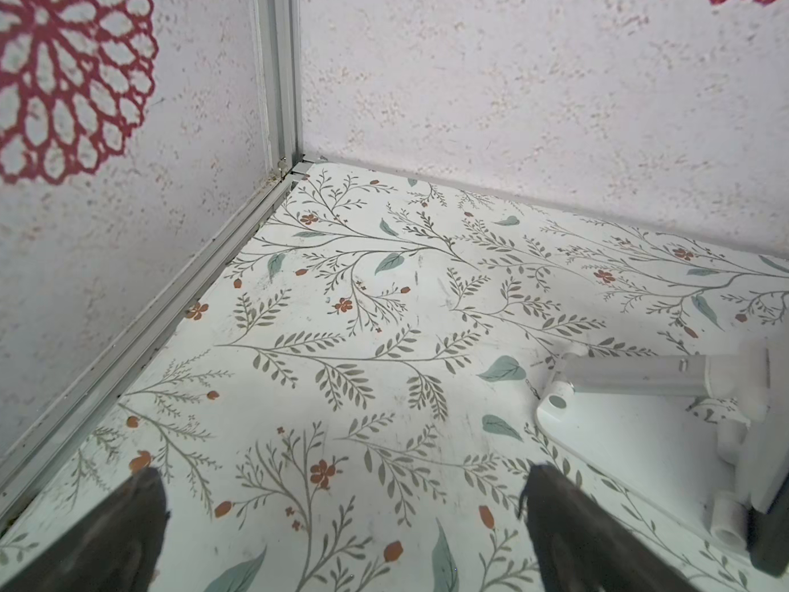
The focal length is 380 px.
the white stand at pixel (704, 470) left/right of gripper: right
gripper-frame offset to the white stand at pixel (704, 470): 7.4 inches right, then 3.6 inches down, then 2.8 inches forward
